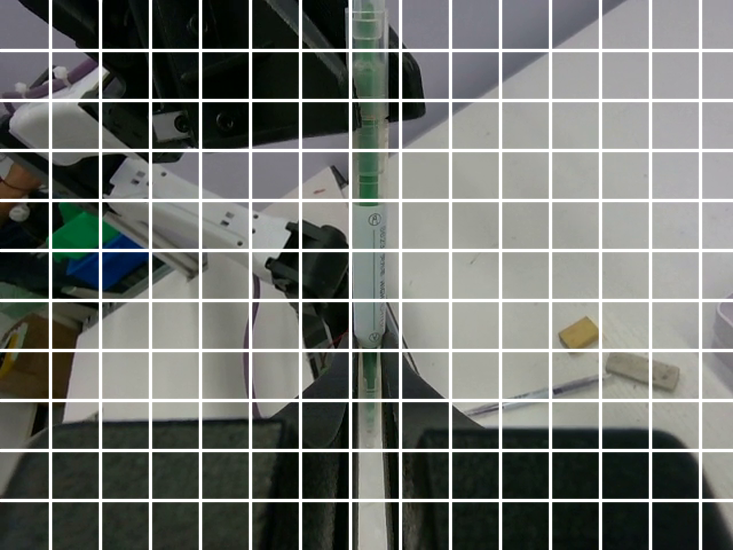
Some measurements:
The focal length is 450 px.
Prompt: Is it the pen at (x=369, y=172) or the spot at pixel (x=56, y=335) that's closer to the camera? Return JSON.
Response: {"estimate": "pen at (x=369, y=172)"}

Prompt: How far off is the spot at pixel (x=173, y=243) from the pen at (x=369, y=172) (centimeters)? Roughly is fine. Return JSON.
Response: {"estimate_cm": 71}

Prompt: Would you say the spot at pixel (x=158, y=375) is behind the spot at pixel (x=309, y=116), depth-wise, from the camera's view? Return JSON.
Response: {"estimate": true}

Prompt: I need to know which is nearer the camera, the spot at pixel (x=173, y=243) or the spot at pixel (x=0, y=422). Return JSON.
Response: {"estimate": "spot at pixel (x=173, y=243)"}

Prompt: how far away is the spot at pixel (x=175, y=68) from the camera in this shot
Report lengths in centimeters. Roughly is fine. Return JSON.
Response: {"estimate_cm": 15}

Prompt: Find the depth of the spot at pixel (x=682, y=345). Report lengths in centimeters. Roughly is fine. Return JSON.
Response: {"estimate_cm": 39}

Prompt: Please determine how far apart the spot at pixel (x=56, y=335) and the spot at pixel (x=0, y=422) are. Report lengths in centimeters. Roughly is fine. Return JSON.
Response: {"estimate_cm": 42}

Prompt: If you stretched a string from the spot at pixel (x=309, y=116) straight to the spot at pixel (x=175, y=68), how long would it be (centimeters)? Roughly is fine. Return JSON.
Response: {"estimate_cm": 6}

